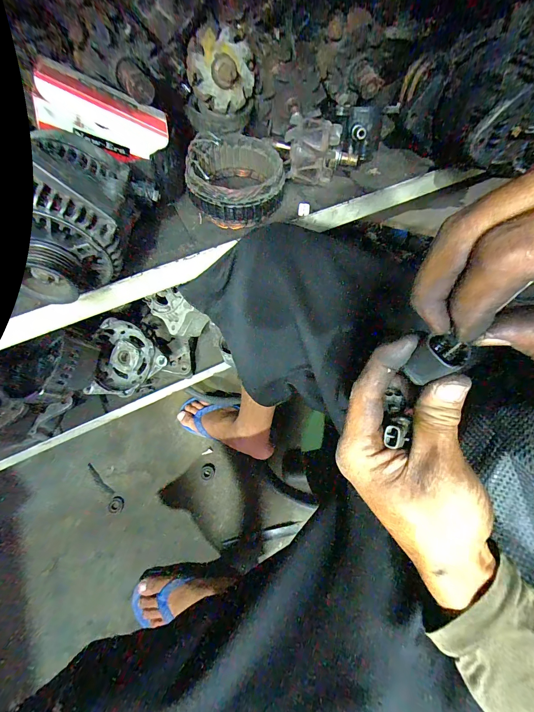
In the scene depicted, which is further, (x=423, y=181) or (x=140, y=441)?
(x=140, y=441)

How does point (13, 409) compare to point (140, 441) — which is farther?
point (140, 441)

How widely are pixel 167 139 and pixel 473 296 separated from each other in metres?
0.39

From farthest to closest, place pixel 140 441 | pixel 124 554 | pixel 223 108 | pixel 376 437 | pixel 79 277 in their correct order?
pixel 140 441 > pixel 124 554 > pixel 223 108 > pixel 79 277 > pixel 376 437

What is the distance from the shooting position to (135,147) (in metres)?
0.36

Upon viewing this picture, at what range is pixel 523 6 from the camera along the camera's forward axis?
48.2 centimetres

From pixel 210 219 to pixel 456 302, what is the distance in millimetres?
364

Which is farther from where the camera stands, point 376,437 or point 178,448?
point 178,448

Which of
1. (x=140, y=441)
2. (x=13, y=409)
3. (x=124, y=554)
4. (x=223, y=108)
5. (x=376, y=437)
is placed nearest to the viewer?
(x=376, y=437)

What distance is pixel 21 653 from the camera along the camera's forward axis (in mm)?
528

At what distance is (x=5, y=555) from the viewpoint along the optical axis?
613mm

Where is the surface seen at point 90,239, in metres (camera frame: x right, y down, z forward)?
(-0.165, -0.109, 0.281)

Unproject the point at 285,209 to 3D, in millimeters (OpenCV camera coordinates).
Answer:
(29, -222, 453)

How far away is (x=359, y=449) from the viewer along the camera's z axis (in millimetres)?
187

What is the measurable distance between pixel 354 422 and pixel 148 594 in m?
0.64

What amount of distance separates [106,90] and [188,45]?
0.515 ft

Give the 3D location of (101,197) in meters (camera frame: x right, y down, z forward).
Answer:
(-0.158, -0.152, 0.287)

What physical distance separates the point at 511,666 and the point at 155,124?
0.55 metres

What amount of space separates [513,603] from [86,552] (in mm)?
737

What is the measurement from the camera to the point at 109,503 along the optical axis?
0.67 m

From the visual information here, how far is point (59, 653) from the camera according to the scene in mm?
528

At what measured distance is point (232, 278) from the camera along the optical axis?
424mm

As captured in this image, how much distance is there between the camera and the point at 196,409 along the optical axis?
29.10 inches
